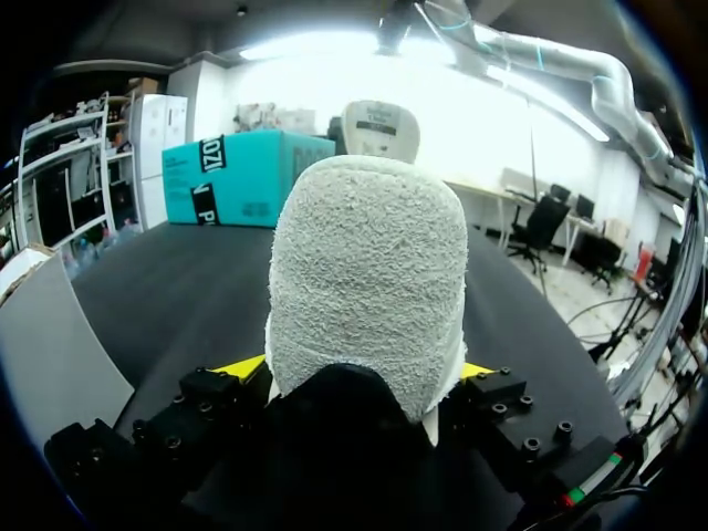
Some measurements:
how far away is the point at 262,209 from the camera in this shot approximately 34.3 cm
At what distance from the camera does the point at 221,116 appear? approximately 261.7 cm
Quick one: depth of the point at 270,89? approximately 244.0 cm
